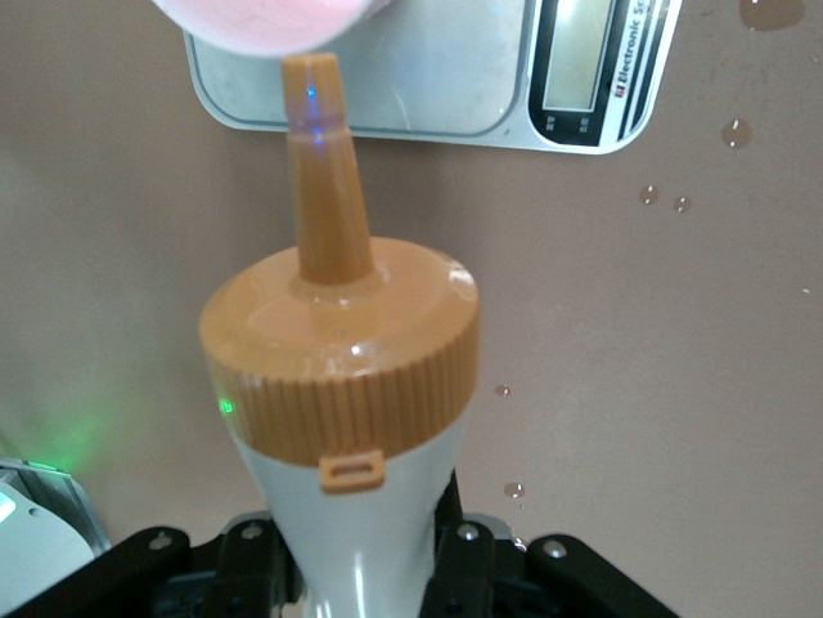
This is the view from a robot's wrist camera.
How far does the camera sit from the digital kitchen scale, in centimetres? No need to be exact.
21 cm
